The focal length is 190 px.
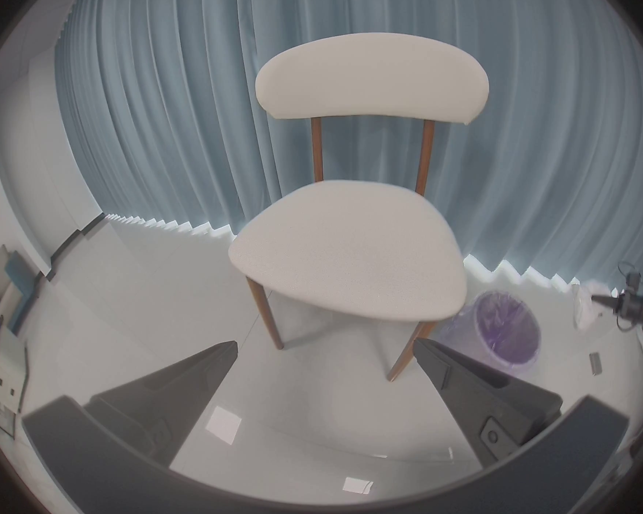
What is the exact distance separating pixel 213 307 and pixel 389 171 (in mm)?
897

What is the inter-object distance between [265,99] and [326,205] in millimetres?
284

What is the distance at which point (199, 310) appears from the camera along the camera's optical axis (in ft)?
2.481

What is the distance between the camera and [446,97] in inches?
10.07

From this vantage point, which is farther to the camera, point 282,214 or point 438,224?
point 282,214

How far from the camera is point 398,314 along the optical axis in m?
0.226

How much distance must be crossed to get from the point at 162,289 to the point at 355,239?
1111 millimetres

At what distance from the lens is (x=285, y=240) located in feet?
1.077

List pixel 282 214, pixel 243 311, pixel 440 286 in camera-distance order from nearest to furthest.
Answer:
pixel 440 286
pixel 282 214
pixel 243 311

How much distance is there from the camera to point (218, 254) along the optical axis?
1.027m

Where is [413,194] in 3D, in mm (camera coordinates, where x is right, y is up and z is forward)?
(228, 154, 427)

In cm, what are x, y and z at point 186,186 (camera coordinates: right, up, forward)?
(-81.6, 41.8, 94.5)

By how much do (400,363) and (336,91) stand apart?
26.14 inches

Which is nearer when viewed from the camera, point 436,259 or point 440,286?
point 440,286

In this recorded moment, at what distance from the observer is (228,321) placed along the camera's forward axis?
0.712 m

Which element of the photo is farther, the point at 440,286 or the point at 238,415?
the point at 238,415

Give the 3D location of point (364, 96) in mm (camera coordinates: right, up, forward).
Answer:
(98, 366, 344)

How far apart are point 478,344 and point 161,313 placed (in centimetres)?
122.2

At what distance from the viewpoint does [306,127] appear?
0.575 m

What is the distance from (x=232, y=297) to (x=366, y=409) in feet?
2.249

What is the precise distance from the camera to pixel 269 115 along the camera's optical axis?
1.732ft

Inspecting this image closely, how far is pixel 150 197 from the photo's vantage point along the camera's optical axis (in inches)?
42.86

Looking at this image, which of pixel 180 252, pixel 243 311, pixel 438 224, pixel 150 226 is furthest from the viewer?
pixel 150 226
